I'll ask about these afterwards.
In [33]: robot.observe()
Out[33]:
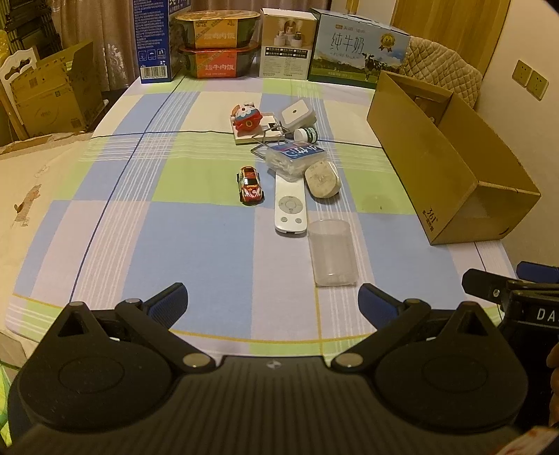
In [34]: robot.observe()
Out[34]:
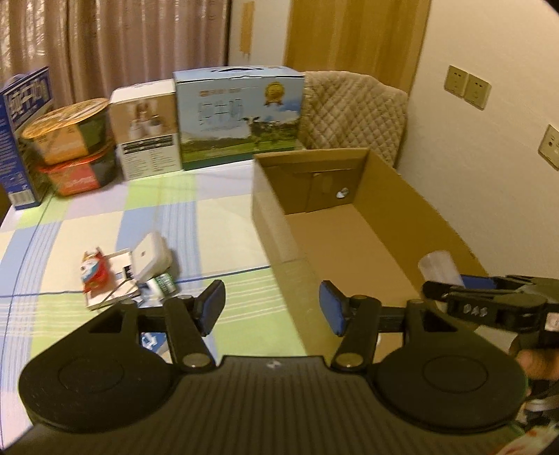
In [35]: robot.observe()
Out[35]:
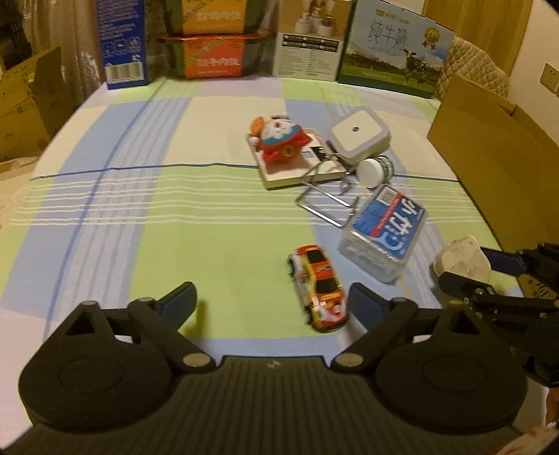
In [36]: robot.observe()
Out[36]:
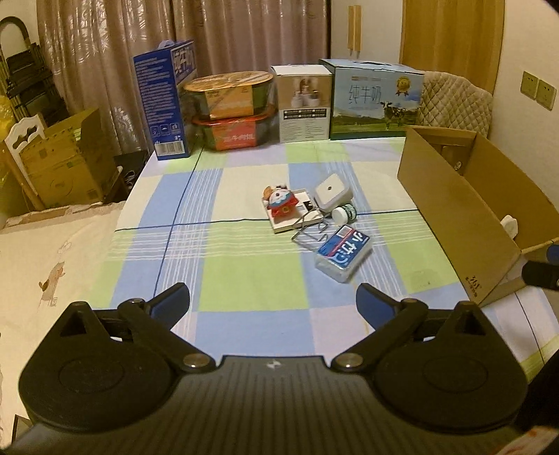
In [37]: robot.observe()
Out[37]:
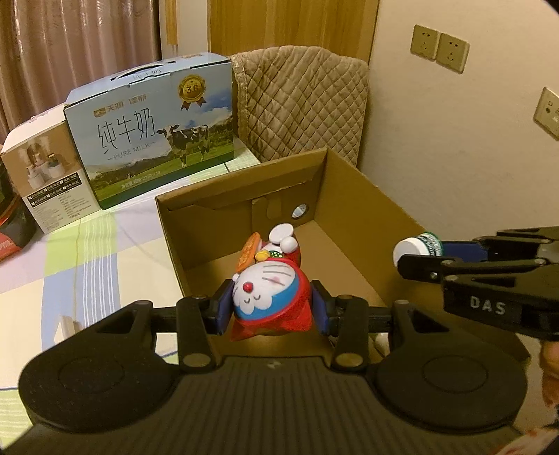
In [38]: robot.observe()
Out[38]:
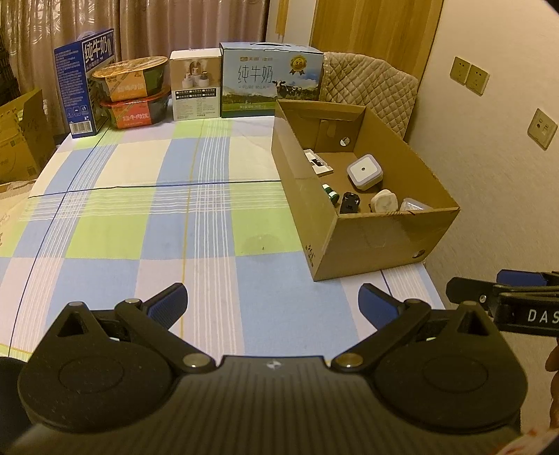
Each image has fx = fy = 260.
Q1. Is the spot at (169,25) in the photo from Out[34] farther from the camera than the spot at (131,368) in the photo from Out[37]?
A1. Yes

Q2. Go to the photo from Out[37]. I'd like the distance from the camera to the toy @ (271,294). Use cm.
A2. 12.2 cm

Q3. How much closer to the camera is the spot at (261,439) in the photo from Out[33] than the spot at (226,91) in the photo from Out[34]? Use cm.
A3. 42.3 cm

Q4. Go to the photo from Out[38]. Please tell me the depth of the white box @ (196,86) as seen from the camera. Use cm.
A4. 58.6 cm

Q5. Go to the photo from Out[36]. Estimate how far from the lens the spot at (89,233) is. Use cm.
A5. 82.0 cm

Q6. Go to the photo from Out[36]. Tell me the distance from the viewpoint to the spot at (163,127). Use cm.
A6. 55.1 cm

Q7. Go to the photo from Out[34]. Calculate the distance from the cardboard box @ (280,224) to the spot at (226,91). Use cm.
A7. 31.9 cm

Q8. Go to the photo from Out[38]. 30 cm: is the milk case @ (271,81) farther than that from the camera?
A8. Yes

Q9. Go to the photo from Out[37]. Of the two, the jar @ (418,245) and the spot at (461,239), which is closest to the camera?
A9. The jar @ (418,245)

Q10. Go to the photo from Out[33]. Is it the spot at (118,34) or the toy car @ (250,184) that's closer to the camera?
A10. The toy car @ (250,184)

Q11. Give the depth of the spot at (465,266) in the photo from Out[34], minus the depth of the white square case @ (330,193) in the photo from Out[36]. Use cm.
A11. -17.1 cm

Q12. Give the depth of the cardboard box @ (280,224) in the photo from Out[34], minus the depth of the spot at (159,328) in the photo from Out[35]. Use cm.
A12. 22.4 cm

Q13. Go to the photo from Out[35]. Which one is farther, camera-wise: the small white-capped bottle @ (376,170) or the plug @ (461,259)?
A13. The small white-capped bottle

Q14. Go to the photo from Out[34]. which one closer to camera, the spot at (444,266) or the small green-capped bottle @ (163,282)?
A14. The spot at (444,266)

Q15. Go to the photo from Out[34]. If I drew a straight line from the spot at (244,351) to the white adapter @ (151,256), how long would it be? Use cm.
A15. 17.1 cm

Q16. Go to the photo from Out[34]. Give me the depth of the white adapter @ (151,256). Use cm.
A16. 31.7 cm

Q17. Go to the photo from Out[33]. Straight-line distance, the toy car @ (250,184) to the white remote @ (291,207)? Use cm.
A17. 6.4 cm

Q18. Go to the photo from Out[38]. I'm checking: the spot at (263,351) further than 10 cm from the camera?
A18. Yes

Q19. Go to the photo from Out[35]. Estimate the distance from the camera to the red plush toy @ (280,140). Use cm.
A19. 24.1 cm

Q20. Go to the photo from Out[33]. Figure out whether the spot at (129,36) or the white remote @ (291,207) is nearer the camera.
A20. The white remote @ (291,207)

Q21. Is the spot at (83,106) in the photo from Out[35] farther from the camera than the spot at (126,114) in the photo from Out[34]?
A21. No

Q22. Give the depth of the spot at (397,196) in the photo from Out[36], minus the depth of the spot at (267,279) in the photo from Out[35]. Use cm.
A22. 29.5 cm

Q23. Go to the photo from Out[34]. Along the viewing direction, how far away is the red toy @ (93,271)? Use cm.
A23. 29.0 cm

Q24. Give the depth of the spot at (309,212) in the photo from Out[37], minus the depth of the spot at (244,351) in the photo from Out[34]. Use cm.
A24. 9.1 cm

